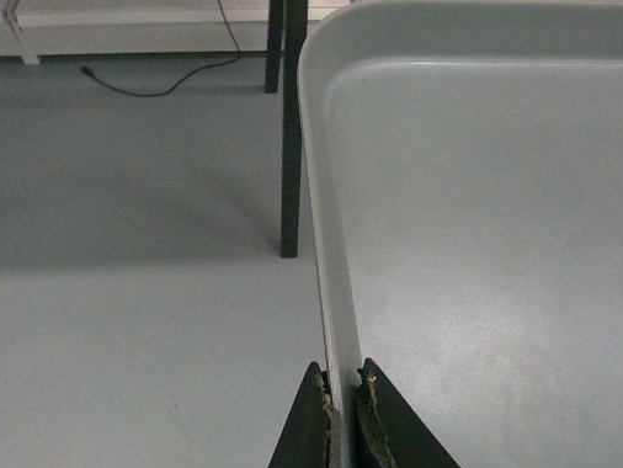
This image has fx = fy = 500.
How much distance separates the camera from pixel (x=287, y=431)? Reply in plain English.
0.074 m, roughly.
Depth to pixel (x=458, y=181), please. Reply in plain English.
That's 0.134 m.
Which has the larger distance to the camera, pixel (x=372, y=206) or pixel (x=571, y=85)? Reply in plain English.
Pixel (x=571, y=85) is deeper.
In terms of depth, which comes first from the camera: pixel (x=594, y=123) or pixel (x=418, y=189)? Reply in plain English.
Looks like pixel (x=418, y=189).
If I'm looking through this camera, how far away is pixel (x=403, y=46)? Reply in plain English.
It's roughly 0.150 m from the lens.
